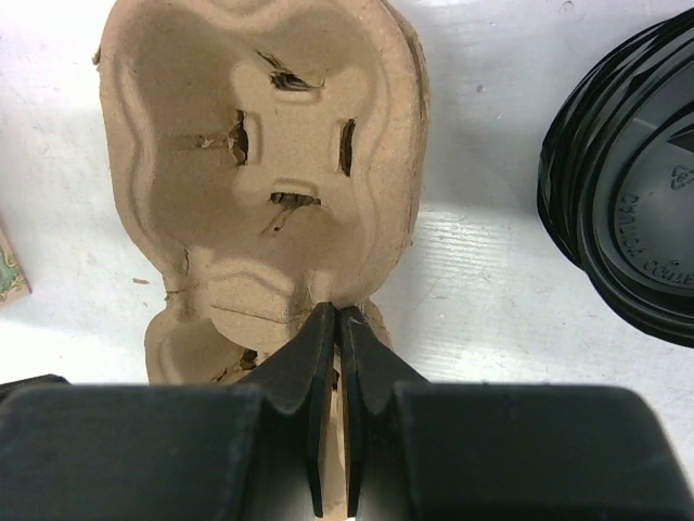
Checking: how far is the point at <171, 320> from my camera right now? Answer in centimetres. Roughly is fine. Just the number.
17
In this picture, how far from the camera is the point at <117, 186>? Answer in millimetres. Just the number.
148
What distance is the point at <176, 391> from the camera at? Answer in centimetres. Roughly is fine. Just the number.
3
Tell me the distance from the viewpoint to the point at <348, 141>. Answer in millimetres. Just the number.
164
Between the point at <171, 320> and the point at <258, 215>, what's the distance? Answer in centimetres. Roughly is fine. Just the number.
5
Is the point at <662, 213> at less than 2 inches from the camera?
No
